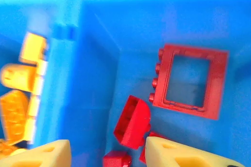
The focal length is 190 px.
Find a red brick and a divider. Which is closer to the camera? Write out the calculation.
Red brick: at (133, 121), depth ≈ 18.1 cm
Divider: at (59, 90), depth ≈ 12.7 cm
Comparison: 12.7 < 18.1
Closer: divider
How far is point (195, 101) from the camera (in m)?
0.196
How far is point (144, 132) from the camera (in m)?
0.203
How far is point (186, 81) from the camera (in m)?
0.201
